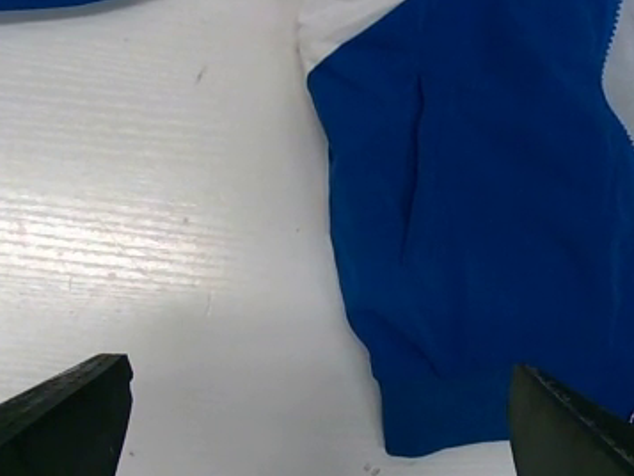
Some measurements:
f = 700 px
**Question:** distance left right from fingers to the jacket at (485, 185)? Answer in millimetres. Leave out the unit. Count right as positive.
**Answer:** 77

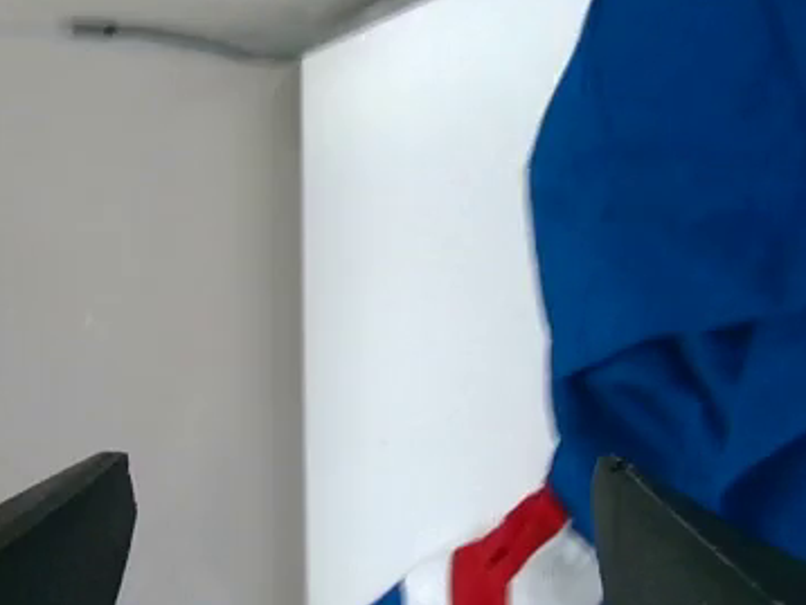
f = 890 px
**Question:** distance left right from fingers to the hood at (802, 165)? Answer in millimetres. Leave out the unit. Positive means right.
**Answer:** 121

